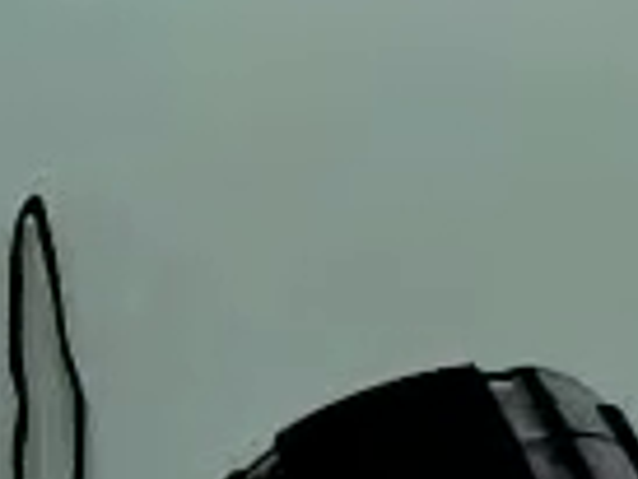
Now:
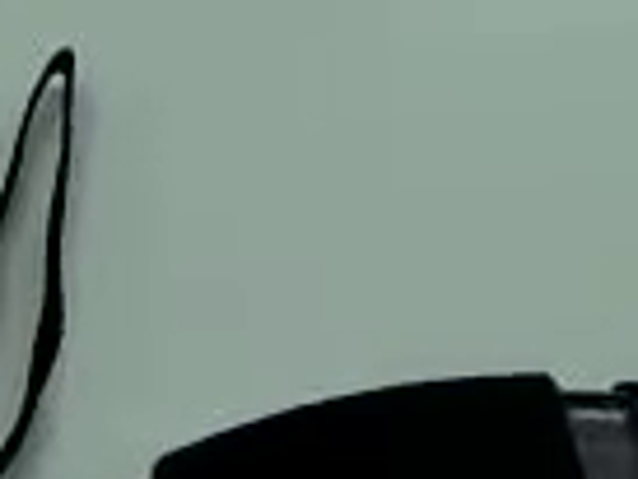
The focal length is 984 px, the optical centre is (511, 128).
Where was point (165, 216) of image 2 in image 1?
[141, 315]
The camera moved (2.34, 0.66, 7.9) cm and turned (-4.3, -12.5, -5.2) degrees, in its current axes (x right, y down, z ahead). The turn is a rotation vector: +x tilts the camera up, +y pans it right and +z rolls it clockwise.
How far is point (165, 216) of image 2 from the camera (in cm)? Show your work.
In image 1: (141, 315)
Lens distortion: too large to triangulate
Estimated depth ≈ 19.1 cm
